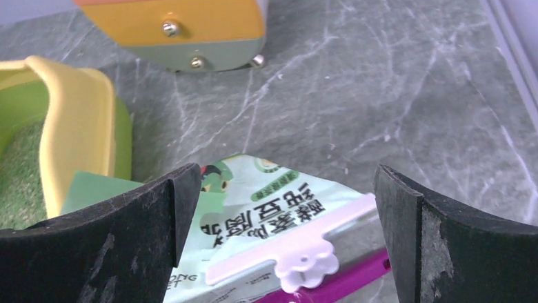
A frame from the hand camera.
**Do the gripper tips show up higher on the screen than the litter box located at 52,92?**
No.

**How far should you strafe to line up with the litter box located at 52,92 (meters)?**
Around 0.292 m left.

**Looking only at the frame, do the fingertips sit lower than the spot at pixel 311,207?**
No.

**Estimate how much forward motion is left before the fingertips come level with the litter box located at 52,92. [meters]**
The litter box located at 52,92 is 0.188 m ahead.

